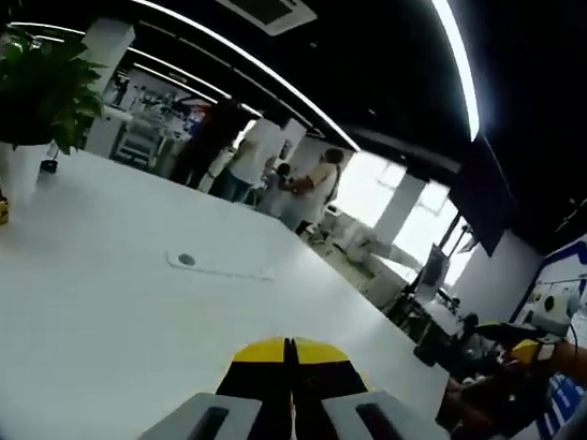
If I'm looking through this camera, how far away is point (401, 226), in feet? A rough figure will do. 15 feet.
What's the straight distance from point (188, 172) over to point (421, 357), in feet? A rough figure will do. 10 feet.
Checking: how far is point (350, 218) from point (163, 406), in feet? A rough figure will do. 16 feet.
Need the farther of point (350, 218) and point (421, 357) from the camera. Point (350, 218).
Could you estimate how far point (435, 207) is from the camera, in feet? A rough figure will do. 14 feet.
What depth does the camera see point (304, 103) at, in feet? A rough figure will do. 17 feet.
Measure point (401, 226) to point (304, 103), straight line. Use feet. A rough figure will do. 12 feet.
